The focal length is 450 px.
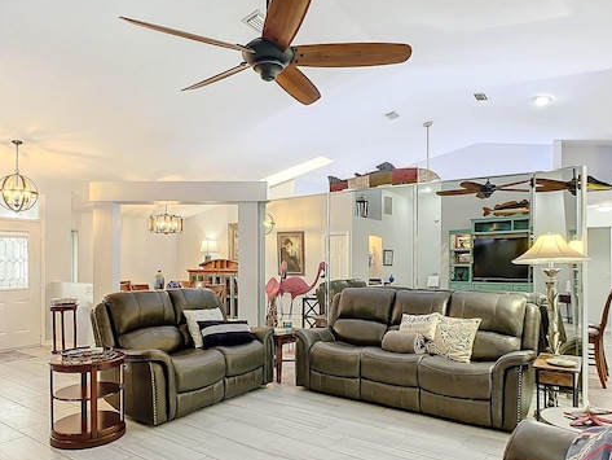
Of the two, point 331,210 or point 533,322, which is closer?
point 533,322

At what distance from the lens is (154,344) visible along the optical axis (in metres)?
3.96

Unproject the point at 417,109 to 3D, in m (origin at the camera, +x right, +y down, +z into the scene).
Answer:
(1.50, -1.61, 6.30)

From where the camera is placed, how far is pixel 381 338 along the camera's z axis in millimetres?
4482

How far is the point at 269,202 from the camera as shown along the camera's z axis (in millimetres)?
7113

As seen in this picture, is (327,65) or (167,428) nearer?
(327,65)

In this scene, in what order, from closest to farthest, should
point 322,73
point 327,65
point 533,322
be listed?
point 327,65 → point 533,322 → point 322,73

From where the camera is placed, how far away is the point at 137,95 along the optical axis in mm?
4604

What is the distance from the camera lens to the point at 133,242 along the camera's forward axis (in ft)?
32.3

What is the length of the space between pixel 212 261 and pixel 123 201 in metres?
3.48

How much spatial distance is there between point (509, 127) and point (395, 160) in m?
2.26

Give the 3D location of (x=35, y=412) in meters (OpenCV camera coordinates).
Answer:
(-2.36, 1.59, 3.72)

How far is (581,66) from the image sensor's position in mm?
4635

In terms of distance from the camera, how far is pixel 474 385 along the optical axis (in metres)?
3.51

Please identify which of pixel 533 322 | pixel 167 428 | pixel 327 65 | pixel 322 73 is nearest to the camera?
pixel 327 65

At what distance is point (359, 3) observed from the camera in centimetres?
369

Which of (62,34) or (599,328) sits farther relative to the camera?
(599,328)

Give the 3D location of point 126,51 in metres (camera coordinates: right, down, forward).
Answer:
(-1.52, -1.49, 3.84)

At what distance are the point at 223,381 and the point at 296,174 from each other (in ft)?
16.8

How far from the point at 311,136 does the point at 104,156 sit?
2880 mm

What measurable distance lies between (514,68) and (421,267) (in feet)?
7.85

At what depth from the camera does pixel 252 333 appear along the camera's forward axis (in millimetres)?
4580

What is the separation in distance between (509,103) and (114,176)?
18.3 feet
